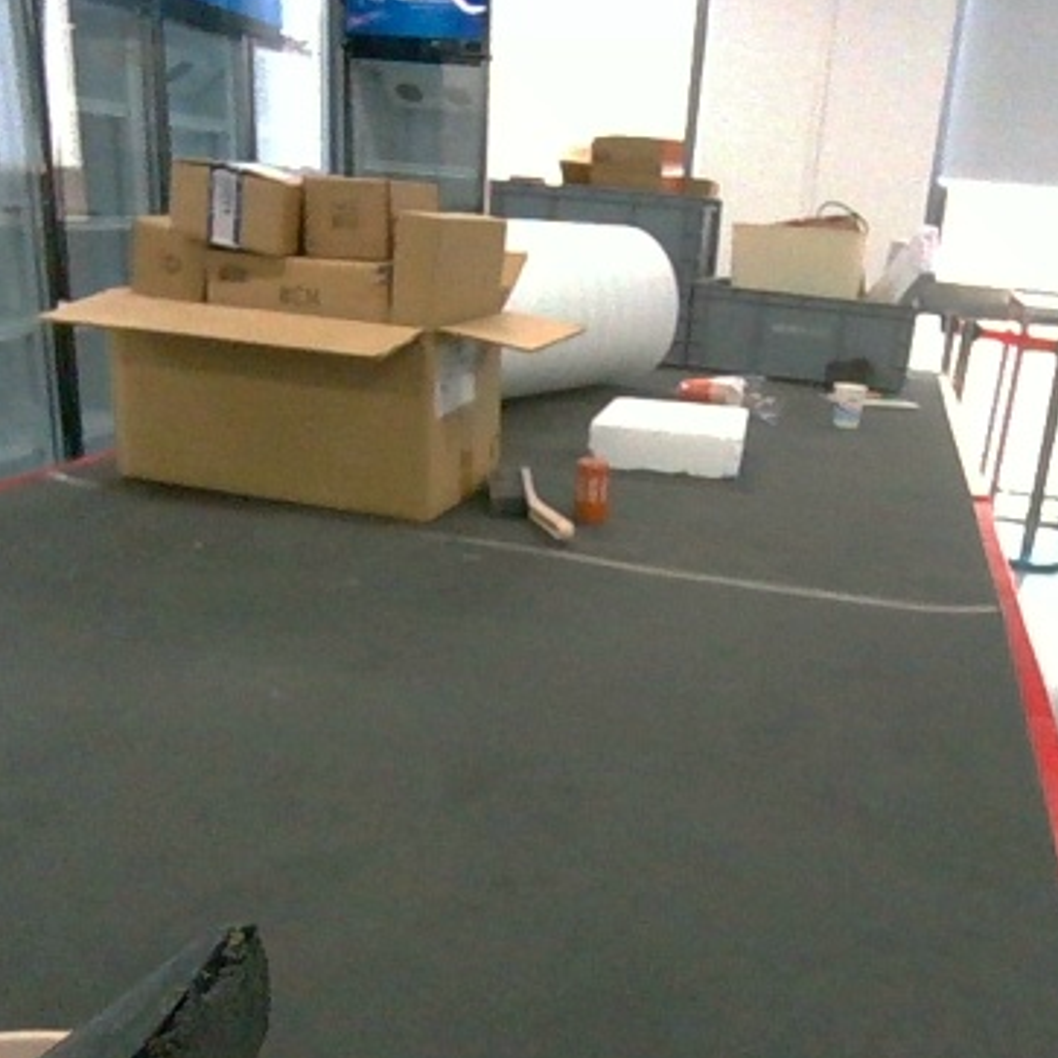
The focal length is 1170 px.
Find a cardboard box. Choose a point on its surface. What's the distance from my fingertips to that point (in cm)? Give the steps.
Where the fingertips would meet: at (752, 923), depth ≈ 10.1 cm
Cardboard box: at (228, 205), depth ≈ 145.2 cm
Ahead = object depth - fingertip depth = 145.2 - 10.1 = 135.1 cm
Right of the fingertips ≈ -53.4 cm
Down from the fingertips ≈ -59.2 cm
Straight-line distance = √(ahead² + right² + down²) = √(135.1² + (-53.4)² + (-59.2)²) = 156.9 cm
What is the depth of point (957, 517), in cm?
182.7
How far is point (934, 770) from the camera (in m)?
0.974
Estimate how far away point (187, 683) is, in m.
1.006
